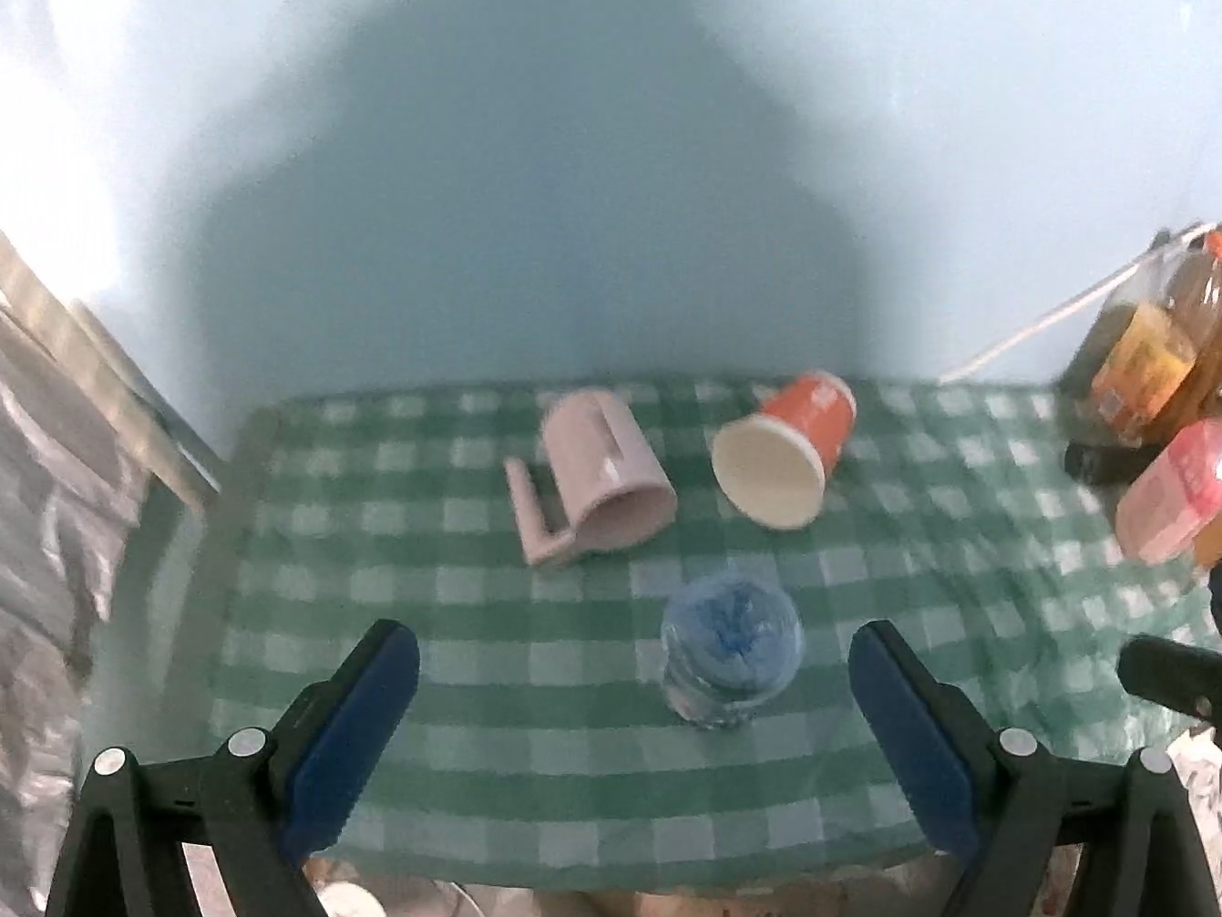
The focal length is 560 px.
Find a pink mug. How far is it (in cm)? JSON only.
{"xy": [591, 474], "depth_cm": 35.3}
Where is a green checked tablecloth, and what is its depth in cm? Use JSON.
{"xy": [489, 709], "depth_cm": 32.9}
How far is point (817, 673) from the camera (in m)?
0.341
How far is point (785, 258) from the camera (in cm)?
39.2
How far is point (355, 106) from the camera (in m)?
0.275
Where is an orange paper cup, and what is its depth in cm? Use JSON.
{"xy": [783, 451], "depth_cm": 35.8}
